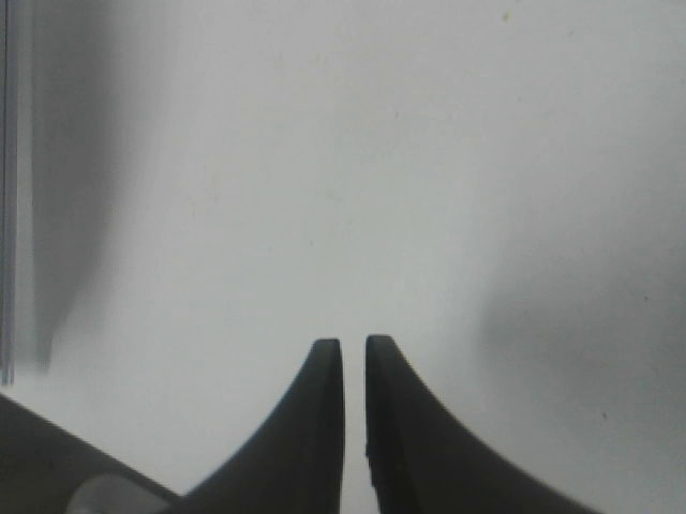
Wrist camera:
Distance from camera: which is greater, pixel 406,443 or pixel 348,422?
Pixel 348,422 is deeper.
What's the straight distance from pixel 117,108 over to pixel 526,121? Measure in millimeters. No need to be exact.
That's roughly 189 mm.
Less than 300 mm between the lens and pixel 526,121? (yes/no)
Yes.
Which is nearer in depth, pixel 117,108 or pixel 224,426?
That's pixel 224,426.
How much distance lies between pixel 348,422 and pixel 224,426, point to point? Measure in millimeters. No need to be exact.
It comes to 54 mm.
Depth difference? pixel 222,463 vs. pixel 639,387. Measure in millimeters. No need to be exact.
Roughly 46 mm.
